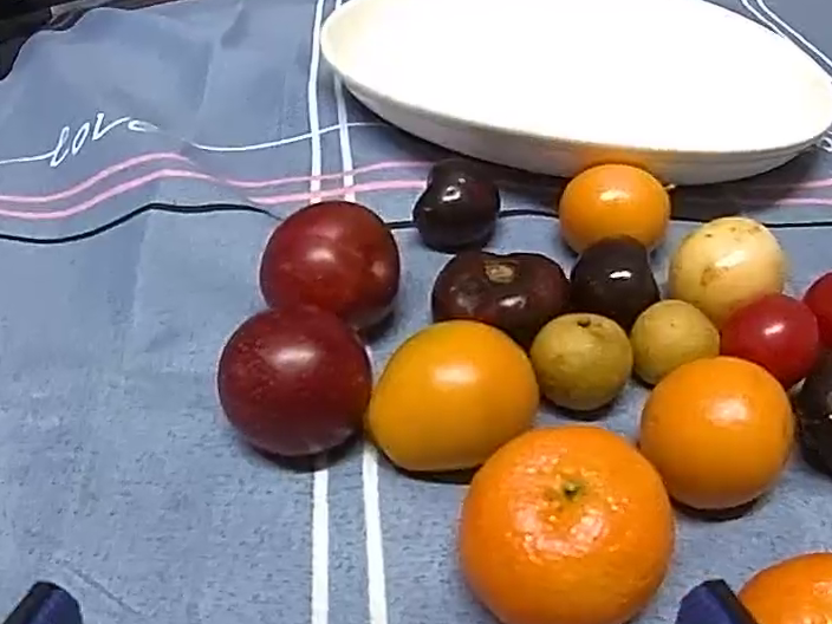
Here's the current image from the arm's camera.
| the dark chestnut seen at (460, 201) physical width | 2.7 centimeters. |
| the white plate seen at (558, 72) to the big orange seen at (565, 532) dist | 29.1 centimeters. |
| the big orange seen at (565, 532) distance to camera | 13.0 centimeters. |
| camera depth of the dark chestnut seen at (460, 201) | 24.0 centimeters. |
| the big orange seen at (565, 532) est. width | 4.3 centimeters. |
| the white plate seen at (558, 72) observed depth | 34.5 centimeters. |
